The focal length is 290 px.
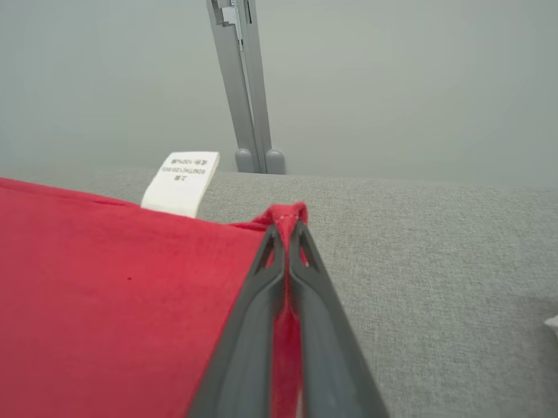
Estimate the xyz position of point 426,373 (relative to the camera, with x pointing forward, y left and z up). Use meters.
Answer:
(0.145, -0.075, -0.084)

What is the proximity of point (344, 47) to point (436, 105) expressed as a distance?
176mm

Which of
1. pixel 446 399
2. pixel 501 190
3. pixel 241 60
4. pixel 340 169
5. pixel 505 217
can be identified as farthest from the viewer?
pixel 340 169

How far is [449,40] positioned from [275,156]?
1.131ft

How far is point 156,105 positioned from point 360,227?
1.756ft

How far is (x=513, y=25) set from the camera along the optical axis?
1.226ft

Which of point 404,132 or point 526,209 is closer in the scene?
point 526,209

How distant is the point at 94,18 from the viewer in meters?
0.499

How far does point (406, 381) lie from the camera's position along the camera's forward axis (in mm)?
143

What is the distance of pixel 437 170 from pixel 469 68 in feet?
0.597

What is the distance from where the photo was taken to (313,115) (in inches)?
20.79

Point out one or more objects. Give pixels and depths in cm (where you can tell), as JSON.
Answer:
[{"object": "grey post", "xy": [240, 87], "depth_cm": 52.6}, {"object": "white care label", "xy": [182, 182]}]

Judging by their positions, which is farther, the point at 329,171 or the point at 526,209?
the point at 329,171

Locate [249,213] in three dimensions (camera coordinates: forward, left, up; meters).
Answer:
(0.251, 0.026, -0.005)

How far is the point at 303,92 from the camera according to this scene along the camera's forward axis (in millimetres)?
504

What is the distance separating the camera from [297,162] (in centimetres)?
60.3

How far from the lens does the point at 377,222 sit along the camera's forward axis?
0.235 metres

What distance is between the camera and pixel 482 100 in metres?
0.443
